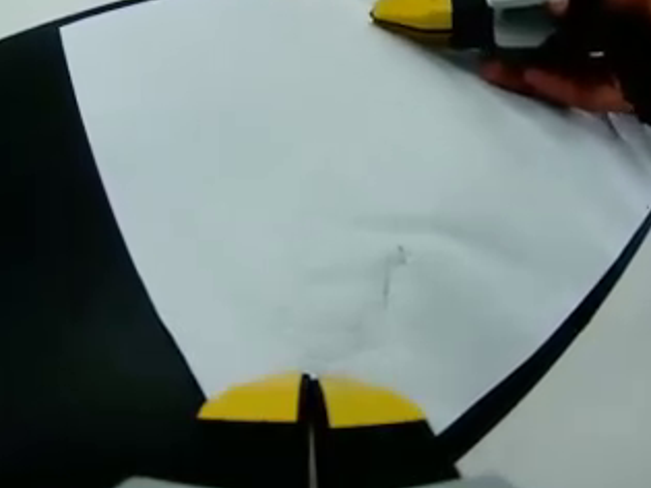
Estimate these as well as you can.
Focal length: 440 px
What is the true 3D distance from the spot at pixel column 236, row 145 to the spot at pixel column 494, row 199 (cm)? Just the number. 11.3
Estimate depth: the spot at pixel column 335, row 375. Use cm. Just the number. 13.0
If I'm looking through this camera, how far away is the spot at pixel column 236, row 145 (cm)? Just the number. 17.8
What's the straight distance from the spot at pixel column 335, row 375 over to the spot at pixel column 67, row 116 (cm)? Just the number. 16.8
